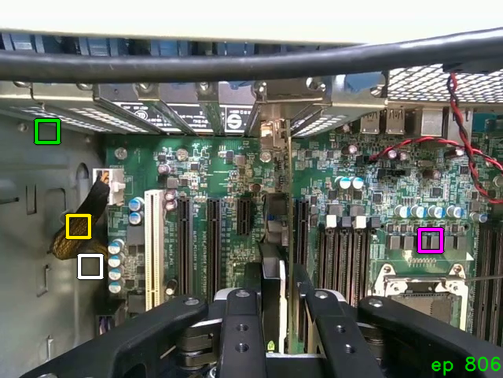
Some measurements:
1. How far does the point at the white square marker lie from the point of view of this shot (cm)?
20.8
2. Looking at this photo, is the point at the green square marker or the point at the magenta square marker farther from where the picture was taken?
point at the magenta square marker
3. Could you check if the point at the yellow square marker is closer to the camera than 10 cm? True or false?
false
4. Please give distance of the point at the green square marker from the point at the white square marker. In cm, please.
9.5
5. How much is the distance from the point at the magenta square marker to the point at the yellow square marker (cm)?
23.1
